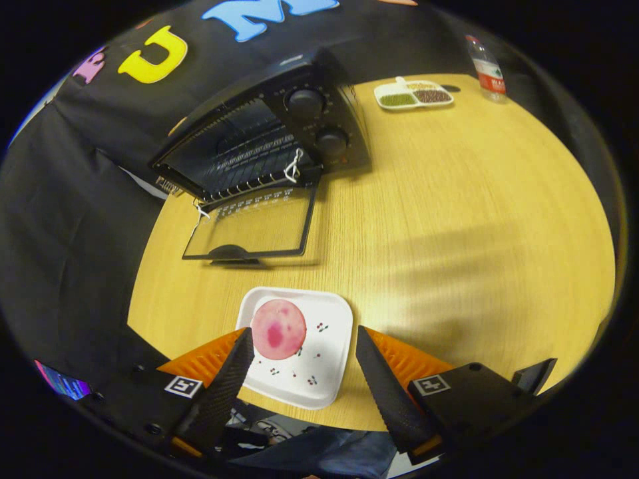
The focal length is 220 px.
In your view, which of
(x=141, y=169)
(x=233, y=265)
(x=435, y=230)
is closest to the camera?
(x=435, y=230)

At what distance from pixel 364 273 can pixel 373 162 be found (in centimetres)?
18.3

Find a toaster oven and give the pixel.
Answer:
(269, 132)

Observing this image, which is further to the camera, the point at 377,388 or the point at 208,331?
the point at 208,331

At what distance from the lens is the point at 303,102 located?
0.17 metres

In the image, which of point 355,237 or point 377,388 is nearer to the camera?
point 377,388

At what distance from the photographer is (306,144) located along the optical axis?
24.9cm

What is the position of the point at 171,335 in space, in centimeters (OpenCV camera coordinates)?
(-30.1, 22.4, 32.8)

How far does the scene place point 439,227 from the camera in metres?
0.21

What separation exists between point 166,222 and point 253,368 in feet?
1.93

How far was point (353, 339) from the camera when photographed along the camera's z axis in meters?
0.20

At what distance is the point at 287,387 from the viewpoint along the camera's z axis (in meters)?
0.20

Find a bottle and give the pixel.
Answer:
(486, 66)

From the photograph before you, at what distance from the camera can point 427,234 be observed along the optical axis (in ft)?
0.71

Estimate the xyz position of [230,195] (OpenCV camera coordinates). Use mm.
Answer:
(-144, -84, 329)

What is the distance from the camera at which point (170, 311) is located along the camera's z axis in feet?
1.20

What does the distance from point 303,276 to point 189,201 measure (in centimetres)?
47.7

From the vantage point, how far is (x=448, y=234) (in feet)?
0.68

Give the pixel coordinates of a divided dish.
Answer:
(413,94)

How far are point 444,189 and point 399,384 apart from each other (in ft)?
0.80
